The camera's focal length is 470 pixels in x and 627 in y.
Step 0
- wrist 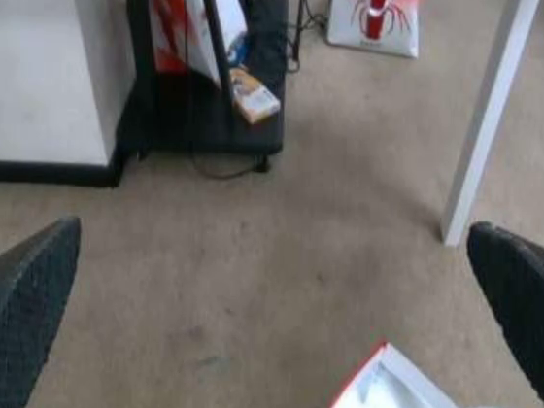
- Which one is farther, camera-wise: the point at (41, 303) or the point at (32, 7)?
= point at (32, 7)
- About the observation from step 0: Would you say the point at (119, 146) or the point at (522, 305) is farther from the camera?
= point at (119, 146)
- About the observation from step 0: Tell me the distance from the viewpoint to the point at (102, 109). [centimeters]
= 108.2
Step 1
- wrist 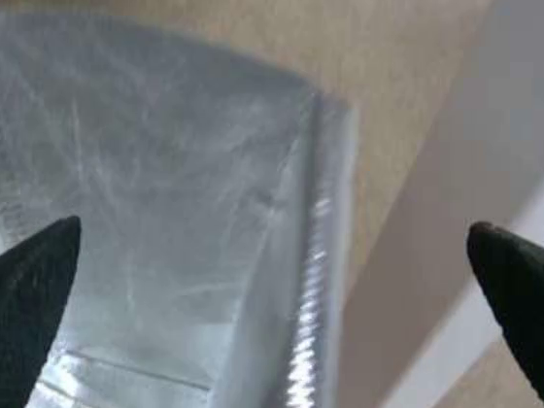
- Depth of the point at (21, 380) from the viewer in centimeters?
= 8.6
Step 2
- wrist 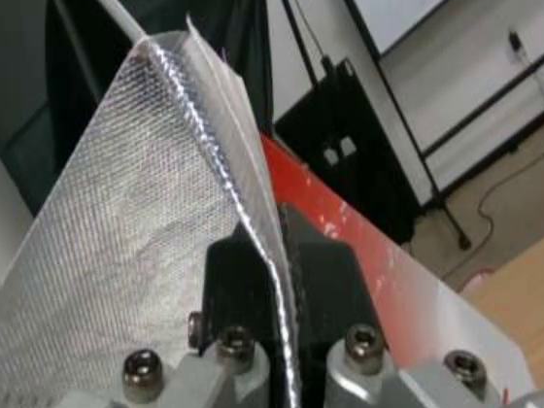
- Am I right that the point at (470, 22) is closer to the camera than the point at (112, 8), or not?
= nope
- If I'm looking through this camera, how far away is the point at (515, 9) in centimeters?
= 257.4
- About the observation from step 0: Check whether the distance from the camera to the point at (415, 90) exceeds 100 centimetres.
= yep
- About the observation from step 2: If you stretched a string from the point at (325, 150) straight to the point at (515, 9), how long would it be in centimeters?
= 111.8
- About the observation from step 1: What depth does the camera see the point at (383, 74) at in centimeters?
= 59.9
